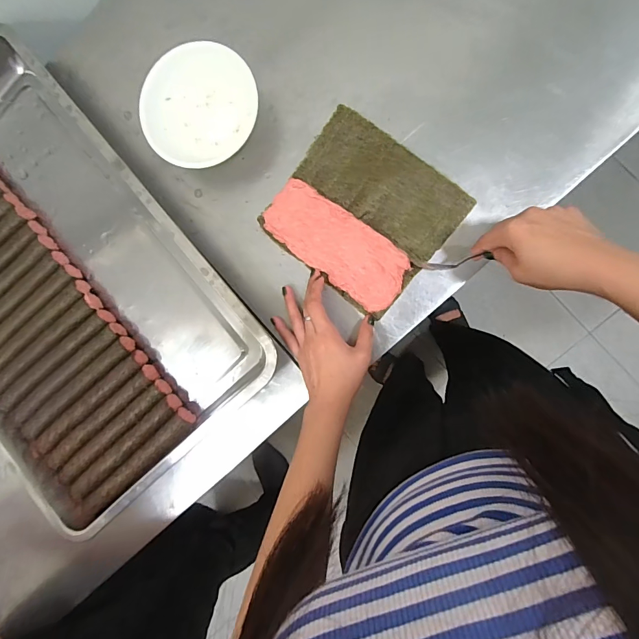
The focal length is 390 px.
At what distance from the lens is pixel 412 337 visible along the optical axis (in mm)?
1263

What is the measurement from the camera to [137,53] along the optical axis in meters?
0.494

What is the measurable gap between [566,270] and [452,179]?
0.197 metres

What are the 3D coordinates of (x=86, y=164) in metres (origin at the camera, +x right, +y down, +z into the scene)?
(-0.314, -0.211, 0.525)

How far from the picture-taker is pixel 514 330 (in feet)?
3.896

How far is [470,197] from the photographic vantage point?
0.440m

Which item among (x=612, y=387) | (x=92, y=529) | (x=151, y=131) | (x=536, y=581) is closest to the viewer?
(x=536, y=581)

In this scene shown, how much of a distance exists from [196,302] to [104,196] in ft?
0.645

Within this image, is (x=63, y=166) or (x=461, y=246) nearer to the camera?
(x=461, y=246)

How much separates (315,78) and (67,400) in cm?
53.1

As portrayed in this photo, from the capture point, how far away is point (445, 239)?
45.3 centimetres

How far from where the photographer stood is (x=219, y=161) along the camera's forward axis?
485 millimetres

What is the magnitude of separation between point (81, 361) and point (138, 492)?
18.8cm

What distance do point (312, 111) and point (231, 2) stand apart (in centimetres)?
17.7

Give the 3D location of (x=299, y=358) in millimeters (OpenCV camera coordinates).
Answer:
(-23, 45, 466)

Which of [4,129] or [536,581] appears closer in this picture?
[536,581]

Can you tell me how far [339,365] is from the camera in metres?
0.428

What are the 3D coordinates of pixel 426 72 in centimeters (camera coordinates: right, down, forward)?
(13.0, -29.9, 44.9)

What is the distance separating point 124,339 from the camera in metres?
0.520

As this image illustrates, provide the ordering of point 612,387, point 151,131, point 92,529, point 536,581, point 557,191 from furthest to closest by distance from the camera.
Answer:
1. point 612,387
2. point 92,529
3. point 151,131
4. point 557,191
5. point 536,581

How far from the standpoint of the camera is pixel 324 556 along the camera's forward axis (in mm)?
369

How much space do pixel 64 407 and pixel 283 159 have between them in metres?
0.440

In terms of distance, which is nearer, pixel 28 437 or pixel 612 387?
pixel 28 437
